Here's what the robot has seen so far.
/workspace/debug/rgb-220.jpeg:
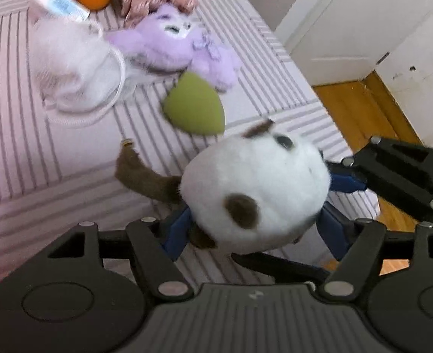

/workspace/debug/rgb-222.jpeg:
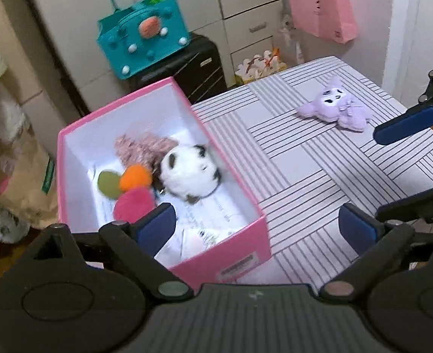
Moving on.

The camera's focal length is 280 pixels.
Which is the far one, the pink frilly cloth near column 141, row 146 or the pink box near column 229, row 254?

The pink frilly cloth

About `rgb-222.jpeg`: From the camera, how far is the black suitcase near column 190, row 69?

Approx. 37.4 in

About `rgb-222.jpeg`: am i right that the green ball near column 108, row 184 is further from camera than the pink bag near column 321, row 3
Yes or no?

No

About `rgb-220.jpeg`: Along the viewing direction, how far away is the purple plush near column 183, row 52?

Approx. 8.0 in

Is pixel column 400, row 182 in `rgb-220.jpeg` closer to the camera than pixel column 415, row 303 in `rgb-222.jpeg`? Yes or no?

No

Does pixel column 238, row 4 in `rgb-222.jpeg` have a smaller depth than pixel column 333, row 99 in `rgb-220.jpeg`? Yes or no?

Yes

